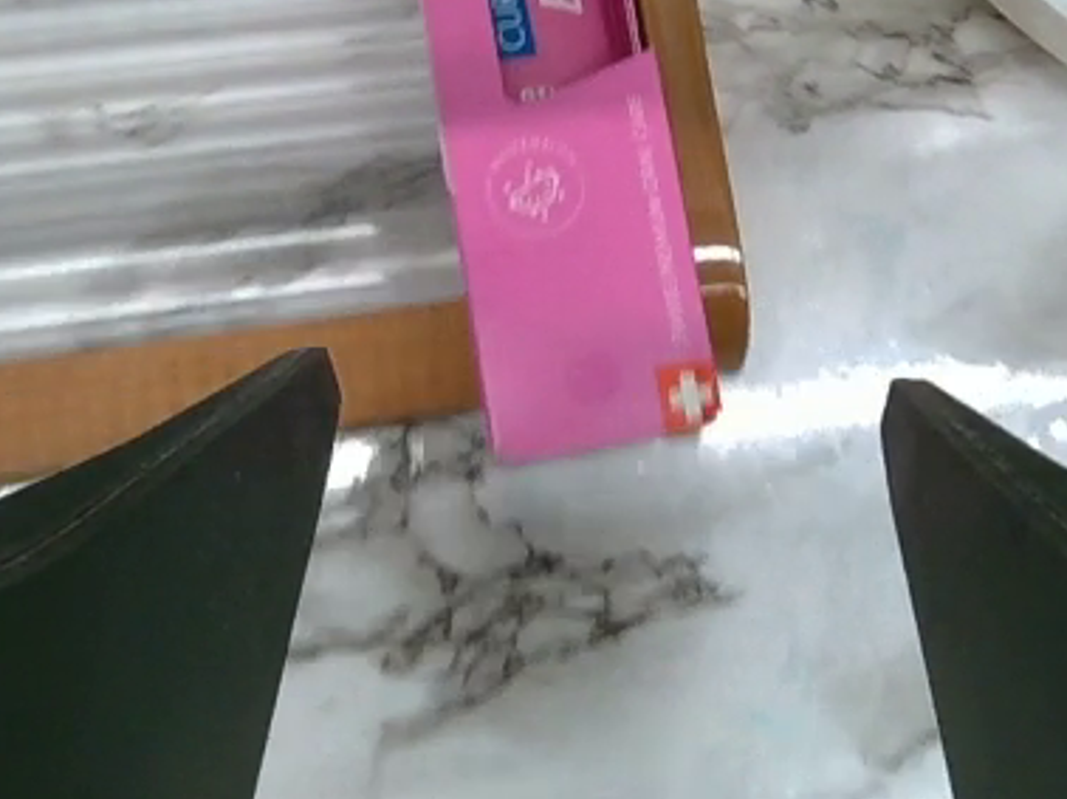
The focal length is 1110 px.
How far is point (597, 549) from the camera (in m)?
0.22
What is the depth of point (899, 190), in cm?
24.4
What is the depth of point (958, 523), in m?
0.12
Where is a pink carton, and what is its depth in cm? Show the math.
Location: (560, 156)
Edges: (442, 116), (659, 80)
Span in the image = √((659 - 442)² + (116 - 80)²) = 220 px
Physical span ≈ 3.6 cm
Depth = focal length · physical span / span in the image = 1110 · 3.6 / 220 = 18.2 cm
